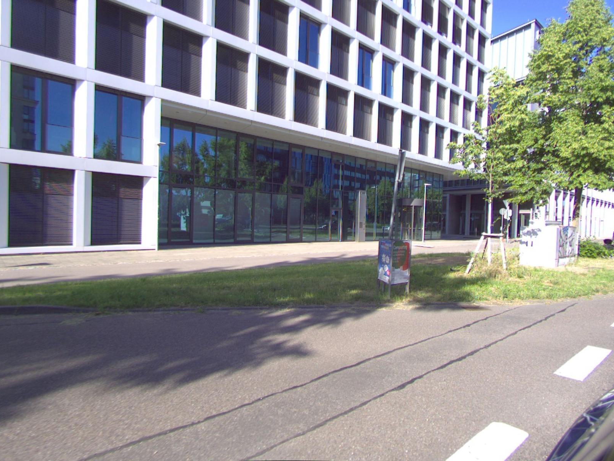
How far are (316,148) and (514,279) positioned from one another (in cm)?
1822

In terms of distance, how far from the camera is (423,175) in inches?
1425

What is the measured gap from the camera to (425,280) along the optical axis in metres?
9.66

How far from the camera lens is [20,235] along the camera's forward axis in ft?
44.3

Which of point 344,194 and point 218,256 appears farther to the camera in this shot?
point 344,194

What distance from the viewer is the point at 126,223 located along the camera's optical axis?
16.1 metres

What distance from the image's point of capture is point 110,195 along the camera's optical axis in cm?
1555

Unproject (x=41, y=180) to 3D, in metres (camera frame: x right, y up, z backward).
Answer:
(-10.06, 1.82, -13.93)

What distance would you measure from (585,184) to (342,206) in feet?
51.0

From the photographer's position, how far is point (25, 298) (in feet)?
21.6

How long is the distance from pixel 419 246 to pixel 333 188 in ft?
23.6

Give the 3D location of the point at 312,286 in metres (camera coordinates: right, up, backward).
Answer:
(0.13, -1.27, -9.11)

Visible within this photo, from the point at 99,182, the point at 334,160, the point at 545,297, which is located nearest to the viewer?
the point at 545,297

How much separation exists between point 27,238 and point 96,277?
5852 millimetres

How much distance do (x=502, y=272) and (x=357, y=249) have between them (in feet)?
38.9

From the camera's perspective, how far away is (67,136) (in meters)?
14.5

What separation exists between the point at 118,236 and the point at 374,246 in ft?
49.1

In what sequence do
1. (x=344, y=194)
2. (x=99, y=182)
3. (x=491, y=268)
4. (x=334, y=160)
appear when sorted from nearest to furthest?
(x=491, y=268), (x=99, y=182), (x=334, y=160), (x=344, y=194)

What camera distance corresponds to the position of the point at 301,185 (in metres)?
25.6

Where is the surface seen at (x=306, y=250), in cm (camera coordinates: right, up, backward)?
(-7, -99, -2002)

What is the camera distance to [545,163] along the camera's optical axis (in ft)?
62.8

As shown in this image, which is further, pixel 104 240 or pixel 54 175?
pixel 104 240

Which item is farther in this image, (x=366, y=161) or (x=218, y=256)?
(x=366, y=161)
